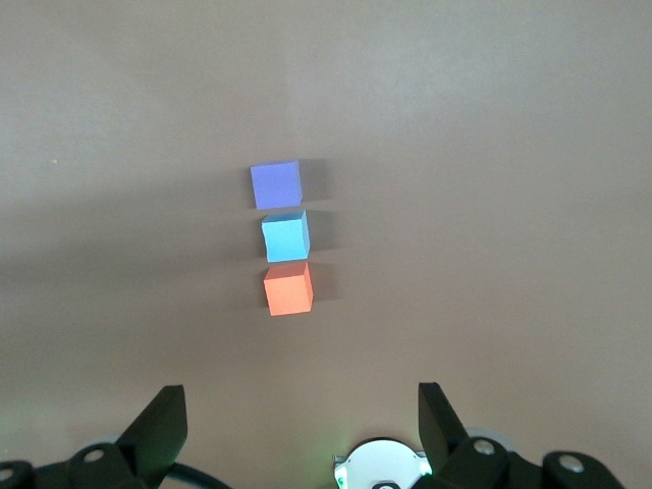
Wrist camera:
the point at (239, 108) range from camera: 57.0 centimetres
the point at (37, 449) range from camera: 78.9 centimetres
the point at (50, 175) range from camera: 61.0 centimetres
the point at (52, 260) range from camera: 65.6 centimetres
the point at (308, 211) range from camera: 61.6 centimetres
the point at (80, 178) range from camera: 61.1 centimetres
